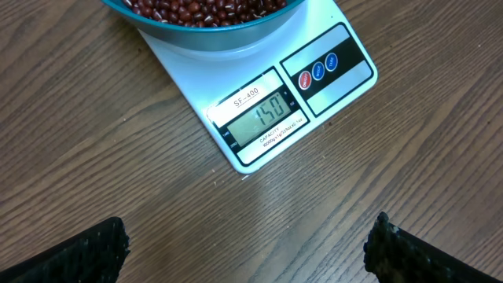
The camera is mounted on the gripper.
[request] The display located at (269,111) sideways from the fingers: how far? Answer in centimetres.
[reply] 1.5 to the right
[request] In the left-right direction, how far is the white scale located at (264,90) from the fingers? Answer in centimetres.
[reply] 1.0 to the right
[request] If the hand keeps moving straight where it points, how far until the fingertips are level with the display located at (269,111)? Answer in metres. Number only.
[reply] 0.129
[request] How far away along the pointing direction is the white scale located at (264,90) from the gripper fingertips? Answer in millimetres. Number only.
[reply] 136
